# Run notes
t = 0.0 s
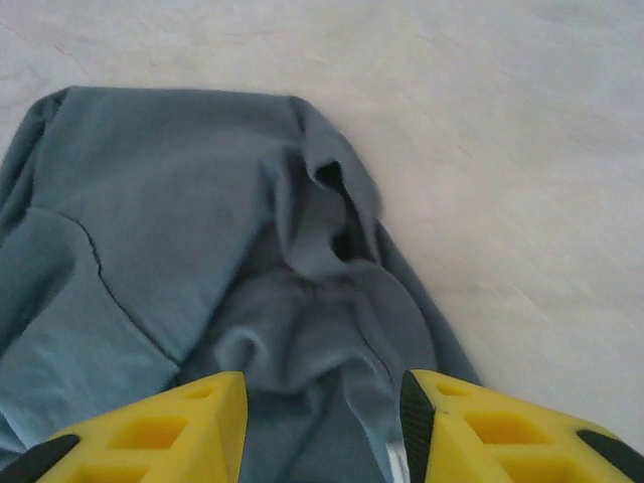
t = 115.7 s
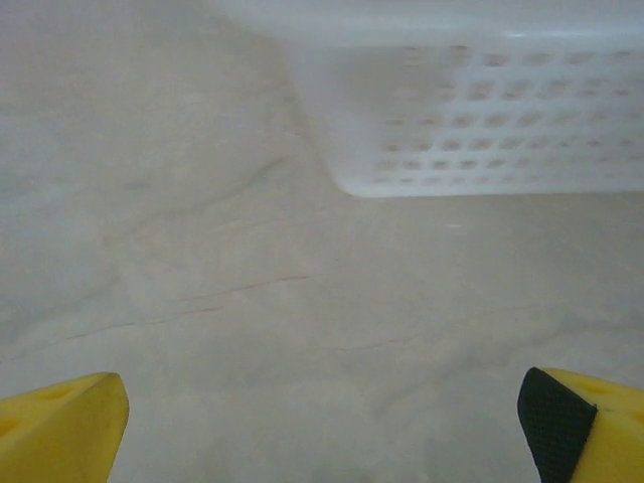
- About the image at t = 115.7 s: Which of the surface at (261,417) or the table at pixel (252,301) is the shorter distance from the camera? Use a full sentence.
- Measured from the camera, the closer of the surface at (261,417) and the table at pixel (252,301) is the surface at (261,417).
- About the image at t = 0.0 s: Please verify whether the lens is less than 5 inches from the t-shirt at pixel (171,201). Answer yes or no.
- no
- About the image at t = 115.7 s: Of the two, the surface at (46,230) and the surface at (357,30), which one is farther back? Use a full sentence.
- Checking the surface at (46,230) against the surface at (357,30), the farther from the camera turns out to be the surface at (46,230).
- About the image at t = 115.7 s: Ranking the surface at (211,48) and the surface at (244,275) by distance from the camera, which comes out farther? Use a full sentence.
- For the surface at (211,48) versus the surface at (244,275), the deeper object is the surface at (211,48).
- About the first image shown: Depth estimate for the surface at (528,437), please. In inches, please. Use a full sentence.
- Relative to the camera, the surface at (528,437) sits at a depth of 2.6 inches.
